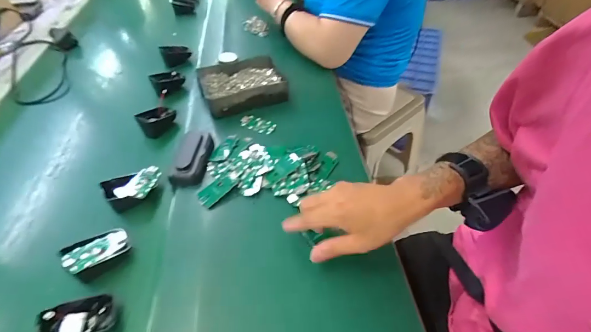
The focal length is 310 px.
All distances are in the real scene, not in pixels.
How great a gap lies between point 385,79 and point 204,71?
0.47 m

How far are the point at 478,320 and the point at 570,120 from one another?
0.31 meters

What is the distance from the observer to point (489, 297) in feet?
1.30

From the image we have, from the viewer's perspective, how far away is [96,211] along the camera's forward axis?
0.55 m

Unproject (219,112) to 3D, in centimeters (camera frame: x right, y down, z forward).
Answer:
(-14.2, -10.0, 58.3)

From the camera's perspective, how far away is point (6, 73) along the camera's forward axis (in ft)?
2.48

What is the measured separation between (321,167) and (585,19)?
33.0cm

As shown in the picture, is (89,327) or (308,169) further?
(308,169)

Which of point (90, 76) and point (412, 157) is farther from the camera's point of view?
point (412, 157)

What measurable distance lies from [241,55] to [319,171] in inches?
19.64

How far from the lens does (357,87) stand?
833 mm

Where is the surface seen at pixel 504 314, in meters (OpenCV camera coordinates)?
(0.235, 0.167, 0.354)

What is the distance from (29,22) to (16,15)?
0.151 ft

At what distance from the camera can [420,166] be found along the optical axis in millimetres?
1268

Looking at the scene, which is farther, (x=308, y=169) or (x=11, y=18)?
(x=11, y=18)

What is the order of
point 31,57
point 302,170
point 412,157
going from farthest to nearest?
1. point 412,157
2. point 31,57
3. point 302,170

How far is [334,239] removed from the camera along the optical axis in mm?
362

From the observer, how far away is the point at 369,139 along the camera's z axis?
3.051 ft

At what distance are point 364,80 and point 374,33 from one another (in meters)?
0.12

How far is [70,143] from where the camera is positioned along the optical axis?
564 millimetres

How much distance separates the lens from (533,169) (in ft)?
1.07

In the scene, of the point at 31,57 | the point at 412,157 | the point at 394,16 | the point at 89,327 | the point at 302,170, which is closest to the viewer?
the point at 89,327

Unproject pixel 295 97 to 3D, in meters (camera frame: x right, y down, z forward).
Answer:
(-0.001, -0.140, 0.640)
